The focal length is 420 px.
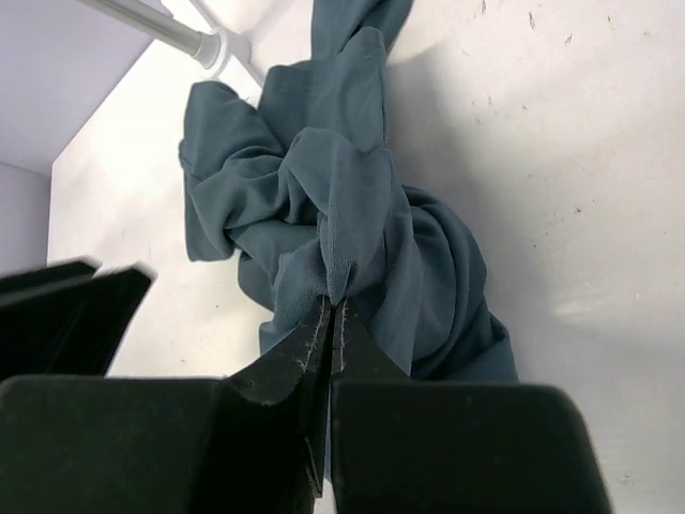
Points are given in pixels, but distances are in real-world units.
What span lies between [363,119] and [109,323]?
191mm

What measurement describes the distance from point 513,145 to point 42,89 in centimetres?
72.8

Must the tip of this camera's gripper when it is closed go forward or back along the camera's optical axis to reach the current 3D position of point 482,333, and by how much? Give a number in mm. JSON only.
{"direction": "forward", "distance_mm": 77}

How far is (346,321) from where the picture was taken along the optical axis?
116 millimetres

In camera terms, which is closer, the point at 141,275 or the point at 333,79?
the point at 141,275

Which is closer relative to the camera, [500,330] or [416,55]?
[500,330]

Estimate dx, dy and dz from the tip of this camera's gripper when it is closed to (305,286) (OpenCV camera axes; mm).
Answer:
(-11, -7, 6)

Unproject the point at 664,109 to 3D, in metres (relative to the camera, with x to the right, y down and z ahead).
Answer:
(0.152, -0.070, 0.202)

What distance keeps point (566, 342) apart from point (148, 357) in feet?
1.43

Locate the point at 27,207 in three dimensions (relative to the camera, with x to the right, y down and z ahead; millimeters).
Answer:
(-637, -92, 815)

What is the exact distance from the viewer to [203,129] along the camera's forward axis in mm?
284

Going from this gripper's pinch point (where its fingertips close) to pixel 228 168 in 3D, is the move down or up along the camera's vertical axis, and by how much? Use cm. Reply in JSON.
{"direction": "up", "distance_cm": 7.1}

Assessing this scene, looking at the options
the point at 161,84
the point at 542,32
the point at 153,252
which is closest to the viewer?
the point at 542,32

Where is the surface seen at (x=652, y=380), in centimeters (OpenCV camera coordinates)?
(13.7, 5.8, 19.0)

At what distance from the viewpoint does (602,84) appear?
222 mm

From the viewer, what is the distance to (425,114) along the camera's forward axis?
289 millimetres

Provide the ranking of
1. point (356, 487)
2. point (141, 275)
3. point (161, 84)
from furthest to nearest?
point (161, 84), point (141, 275), point (356, 487)

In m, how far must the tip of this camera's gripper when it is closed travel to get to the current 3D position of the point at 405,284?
0.04

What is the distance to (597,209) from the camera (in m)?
0.21

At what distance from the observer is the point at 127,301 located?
216 millimetres

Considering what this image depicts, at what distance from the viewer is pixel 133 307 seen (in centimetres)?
21.8

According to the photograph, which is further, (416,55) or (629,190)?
(416,55)

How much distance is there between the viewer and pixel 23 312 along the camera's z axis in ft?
0.58

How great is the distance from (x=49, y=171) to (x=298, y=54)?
72.2 centimetres

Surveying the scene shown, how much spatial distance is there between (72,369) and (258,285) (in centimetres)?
12.3

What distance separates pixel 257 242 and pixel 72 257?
0.58 m

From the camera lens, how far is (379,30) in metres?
0.31
